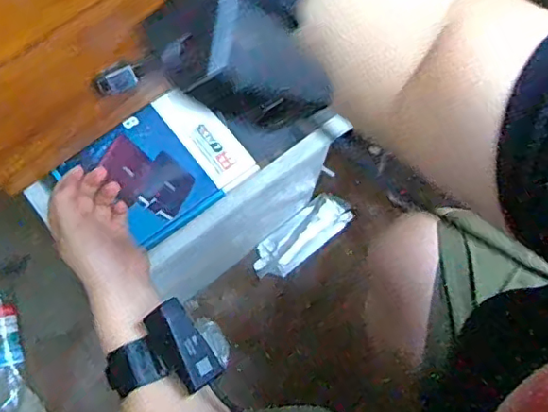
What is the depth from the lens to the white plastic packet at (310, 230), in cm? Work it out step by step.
Edges: (257, 275), (346, 202)
True size across the view ≈ 18.5 cm
Size in the image = √((346 − 257)² + (275 − 202)²) = 115 px
Focal length ≈ 550 px
Distance from the camera = focal length × true size / size in the image = 550 × 18.5 / 115 = 88.5 cm
